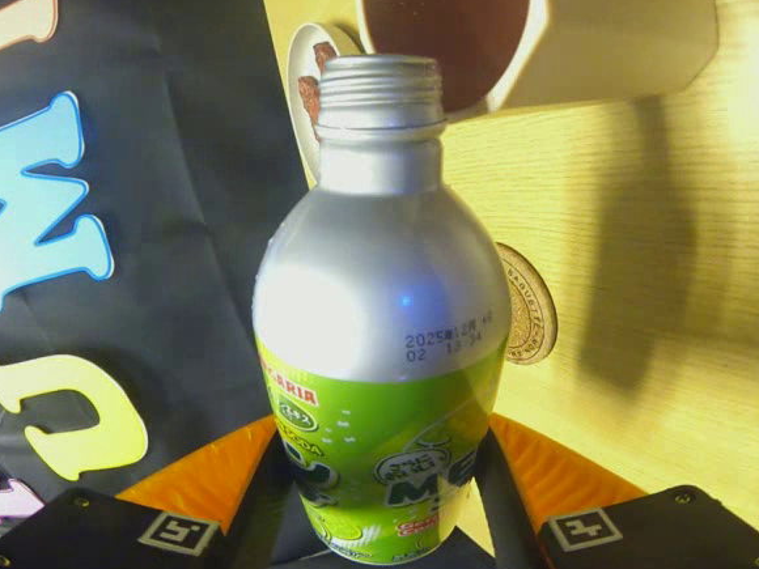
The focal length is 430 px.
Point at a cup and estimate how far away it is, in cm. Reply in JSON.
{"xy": [572, 34], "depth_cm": 6.7}
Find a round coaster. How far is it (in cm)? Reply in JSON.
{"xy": [531, 339], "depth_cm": 26.6}
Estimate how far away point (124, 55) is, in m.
0.53
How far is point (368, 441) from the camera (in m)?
0.09
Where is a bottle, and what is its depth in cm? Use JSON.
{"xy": [380, 280], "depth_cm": 8.1}
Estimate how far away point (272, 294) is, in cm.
8.9
